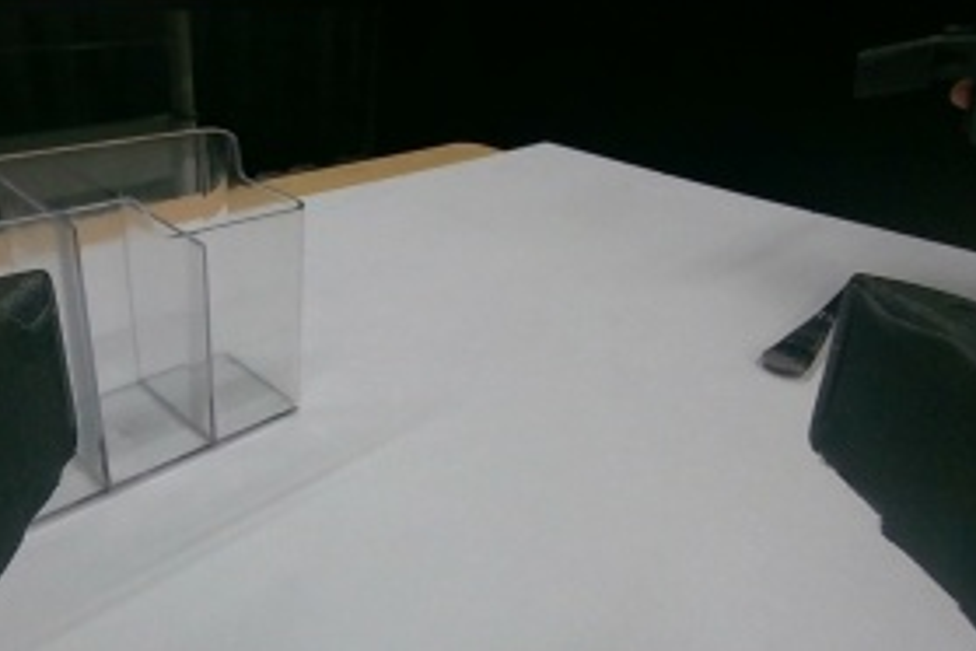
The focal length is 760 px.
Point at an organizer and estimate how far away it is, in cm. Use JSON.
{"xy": [162, 239], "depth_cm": 22.9}
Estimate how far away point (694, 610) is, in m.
0.225
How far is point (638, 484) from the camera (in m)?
0.278
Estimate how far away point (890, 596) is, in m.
0.234
